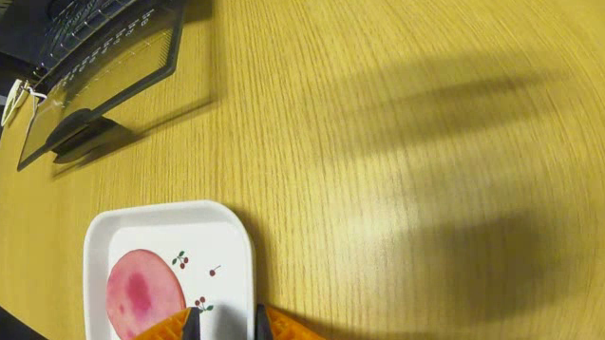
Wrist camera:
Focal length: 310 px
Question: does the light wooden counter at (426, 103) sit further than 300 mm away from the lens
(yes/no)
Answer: No.

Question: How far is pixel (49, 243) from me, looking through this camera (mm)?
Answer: 234 mm.

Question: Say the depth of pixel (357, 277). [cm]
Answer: 13.7 cm.

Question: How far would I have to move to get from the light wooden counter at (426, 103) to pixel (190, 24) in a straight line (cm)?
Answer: 21.2 cm.

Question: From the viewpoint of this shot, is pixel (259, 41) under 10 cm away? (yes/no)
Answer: No.

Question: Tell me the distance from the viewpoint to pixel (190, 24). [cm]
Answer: 23.1 cm.

